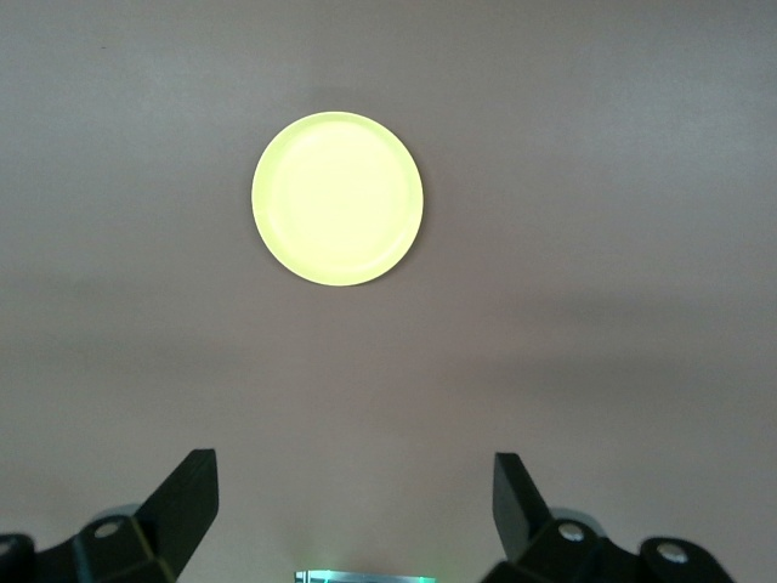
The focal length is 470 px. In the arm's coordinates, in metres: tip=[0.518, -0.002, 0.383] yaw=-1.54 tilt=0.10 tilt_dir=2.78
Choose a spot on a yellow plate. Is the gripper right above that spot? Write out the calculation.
Yellow plate: at (338, 198)
Where the gripper would land: (391, 275)
Offset right in the image ~ -0.057 m
Offset up in the image ~ 0.086 m
Image right, in the arm's axes = (cos(yaw), sin(yaw)) = (cos(-1.54), sin(-1.54)) = (0.031, -1.000)
Image up, in the arm's axes = (-sin(yaw), cos(yaw)) = (1.000, 0.031)
Move = offset right * image right + offset up * image up = -0.057 * (0.031, -1.000) + 0.086 * (1.000, 0.031) = (0.084, 0.060) m
Target = tip + move = (0.518, -0.002) + (0.084, 0.060) = (0.602, 0.058) m
Distance to move = sqrt(0.084**2 + 0.060**2) = 0.103 m
Lined up (within 0.02 m)? 0.103 >= 0.02, so no
